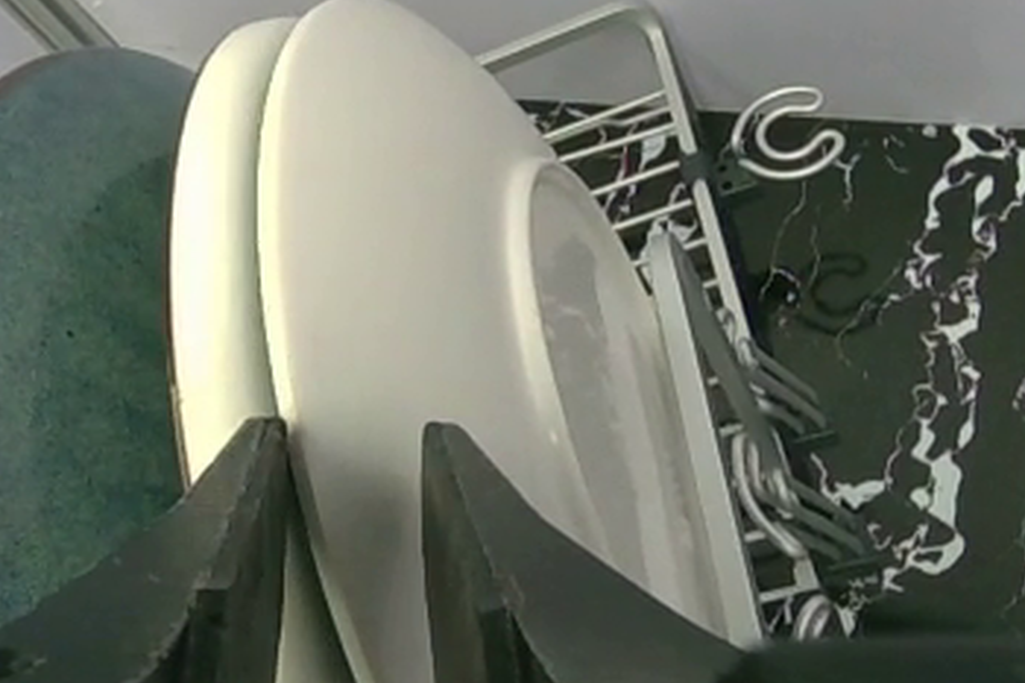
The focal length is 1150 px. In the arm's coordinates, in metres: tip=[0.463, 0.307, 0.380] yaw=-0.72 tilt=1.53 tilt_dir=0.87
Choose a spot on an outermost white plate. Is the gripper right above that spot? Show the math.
Outermost white plate: pixel (449, 279)
Spot straight below the gripper: (352, 449)
Gap right in the image ≈ 0.008 m
Gap up in the image ≈ 0.038 m
Image right, in the arm's axes = (cos(yaw), sin(yaw)) = (cos(-0.72), sin(-0.72)) = (0.752, -0.659)
Image up, in the arm's axes = (-sin(yaw), cos(yaw)) = (0.659, 0.752)
Move = gap right × image right + gap up × image up = 0.008 × (0.752, -0.659) + 0.038 × (0.659, 0.752) = (0.031, 0.023) m
Target = tip + move = (0.463, 0.307) + (0.031, 0.023) = (0.494, 0.330) m
Distance to move = √(0.031² + 0.023²) = 0.039 m
Lined up (within 0.02 m)? 0.039 ≥ 0.02, so no
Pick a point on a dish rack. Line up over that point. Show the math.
Dish rack: pixel (806, 543)
Spot straight below the gripper: (352, 449)
Gap right in the image ≈ 0.029 m
Gap up in the image ≈ 0.092 m (measured parallel to the ground, though from here the point appears below the landing spot)
Image right, in the arm's axes = (cos(yaw), sin(yaw)) = (cos(-0.72), sin(-0.72)) = (0.752, -0.659)
Image up, in the arm's axes = (-sin(yaw), cos(yaw)) = (0.659, 0.752)
Move = gap right × image right + gap up × image up = 0.029 × (0.752, -0.659) + 0.092 × (0.659, 0.752) = (0.082, 0.050) m
Target = tip + move = (0.463, 0.307) + (0.082, 0.050) = (0.545, 0.357) m
Distance to move = √(0.082² + 0.050²) = 0.096 m
Lined up to begin with (within 0.02 m)? 0.096 ≥ 0.02, so no
